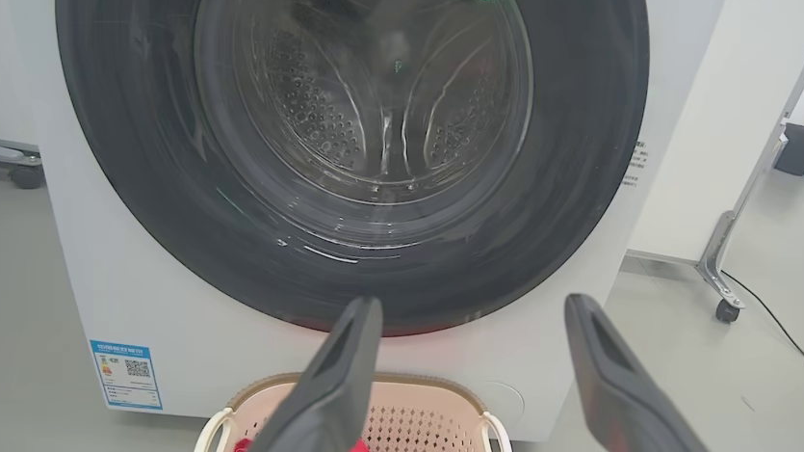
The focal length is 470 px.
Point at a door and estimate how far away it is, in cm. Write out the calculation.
Location: (598, 130)
Endpoints: (76, 112), (642, 112)
Apparent span = 642 − 76 = 566 px
True span ≈ 45.5 cm
Distance from the camera = focal length × true span ÷ apparent span = 470 × 45.5 ÷ 566 = 37.8 cm
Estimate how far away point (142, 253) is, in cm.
46.9
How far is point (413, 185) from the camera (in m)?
0.485
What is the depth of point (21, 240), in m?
0.778
